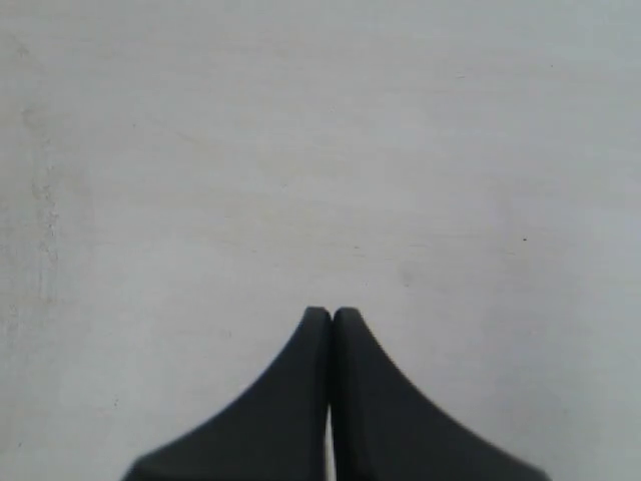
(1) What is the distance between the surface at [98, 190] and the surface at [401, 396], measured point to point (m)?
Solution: 0.372
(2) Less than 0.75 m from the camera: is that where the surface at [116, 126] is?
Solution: Yes
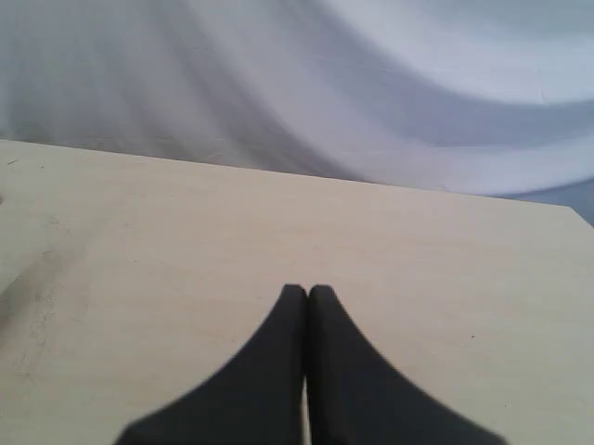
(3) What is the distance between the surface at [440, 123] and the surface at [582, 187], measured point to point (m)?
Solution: 0.384
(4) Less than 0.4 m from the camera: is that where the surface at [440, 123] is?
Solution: No
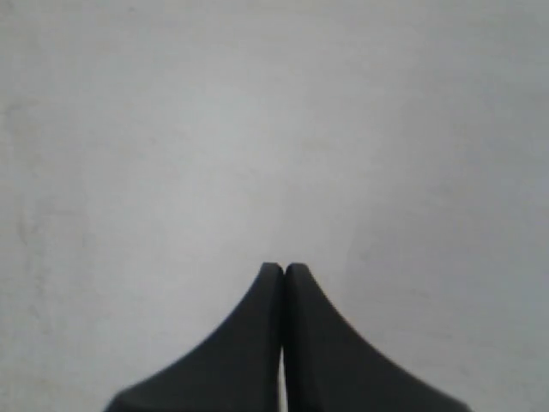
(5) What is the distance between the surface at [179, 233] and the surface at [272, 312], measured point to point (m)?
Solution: 0.151
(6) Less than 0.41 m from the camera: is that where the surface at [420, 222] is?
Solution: Yes
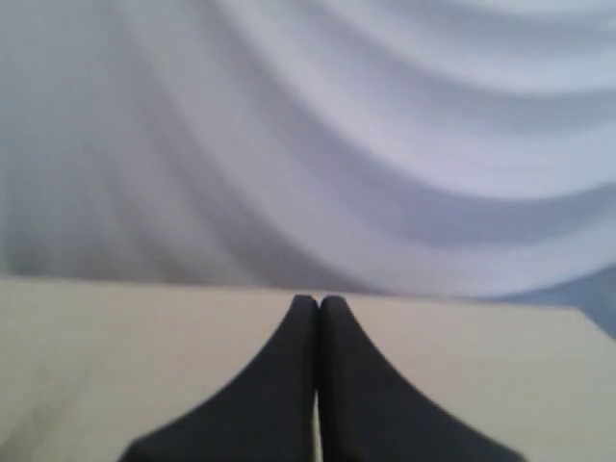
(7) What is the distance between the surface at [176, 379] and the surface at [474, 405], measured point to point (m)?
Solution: 0.326
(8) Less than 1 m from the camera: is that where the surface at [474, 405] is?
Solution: Yes
